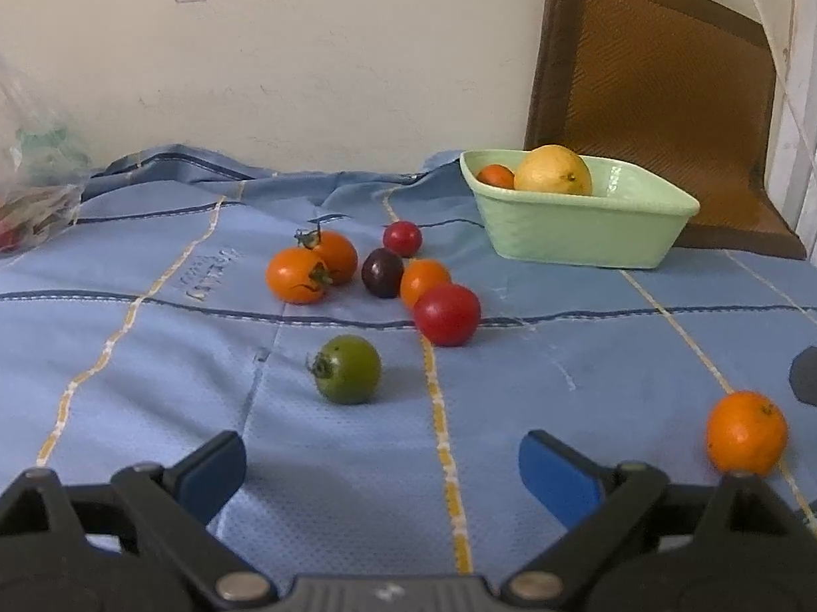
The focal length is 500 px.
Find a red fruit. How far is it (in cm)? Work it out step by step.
Location: (445, 311)
Opposite edges: (425, 337), (471, 291)
Size in the image = √((471 − 425)² + (337 − 291)²) = 65 px
Real size ≈ 3.0 cm
Depth = focal length × real size / size in the image = 500 × 3.0 / 65 = 23.1 cm
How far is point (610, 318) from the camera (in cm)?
26.7
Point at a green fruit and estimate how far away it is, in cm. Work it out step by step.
Location: (345, 371)
Opposite edges: (326, 399), (369, 342)
Size in the image = √((369 − 326)² + (399 − 342)²) = 71 px
Real size ≈ 2.7 cm
Depth = focal length × real size / size in the image = 500 × 2.7 / 71 = 19.0 cm
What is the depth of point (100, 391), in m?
0.19
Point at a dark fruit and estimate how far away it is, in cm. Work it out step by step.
Location: (382, 269)
Opposite edges: (376, 296), (387, 248)
Size in the image = √((387 − 376)² + (296 − 248)²) = 49 px
Real size ≈ 2.7 cm
Depth = focal length × real size / size in the image = 500 × 2.7 / 49 = 27.6 cm
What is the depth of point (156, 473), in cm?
9.1
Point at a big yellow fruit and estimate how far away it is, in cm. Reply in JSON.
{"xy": [552, 167], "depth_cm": 35.7}
